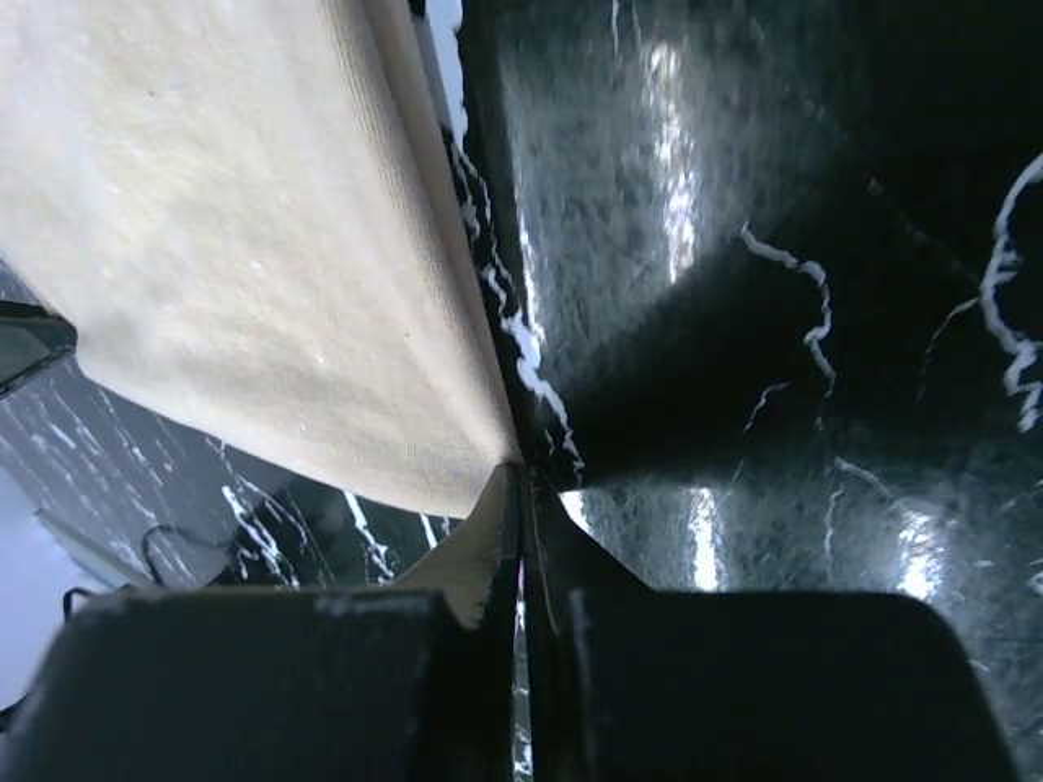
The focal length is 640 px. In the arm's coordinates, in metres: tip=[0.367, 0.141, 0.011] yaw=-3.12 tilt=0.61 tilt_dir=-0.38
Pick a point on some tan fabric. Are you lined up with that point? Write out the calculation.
Tan fabric: at (230, 202)
Where the gripper would land if lowered straight down: (526, 474)
Error right in the picture ~ -0.075 m
Error up in the picture ~ 0.055 m
Picture right, in the arm's axes = (cos(yaw), sin(yaw)) = (cos(-3.12), sin(-3.12)) = (-1.000, -0.022)
Picture up, in the arm's axes = (-sin(yaw), cos(yaw)) = (0.022, -1.000)
Move = error right * picture right + error up * picture up = -0.075 * (-1.000, -0.022) + 0.055 * (0.022, -1.000) = (0.076, -0.053) m
New position = tip + move = (0.367, 0.141) + (0.076, -0.053) = (0.443, 0.088) m
Length of the move = sqrt(0.076**2 + (-0.053)**2) = 0.093 m
Lined up (within 0.02 m)? 0.093 >= 0.02, so no
